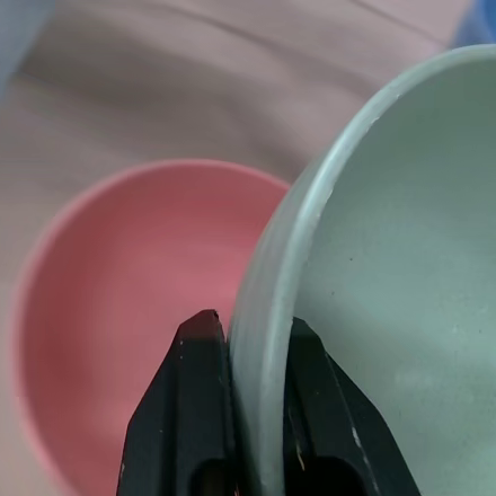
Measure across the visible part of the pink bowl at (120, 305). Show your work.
Actual size ≈ 11.9 cm
Opposite edges: (36, 448), (206, 161)
Size in the image = √((206 - 36)² + (448 - 161)²) = 334 px
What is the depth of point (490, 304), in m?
0.133
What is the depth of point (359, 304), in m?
0.119
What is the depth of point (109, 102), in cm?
25.0
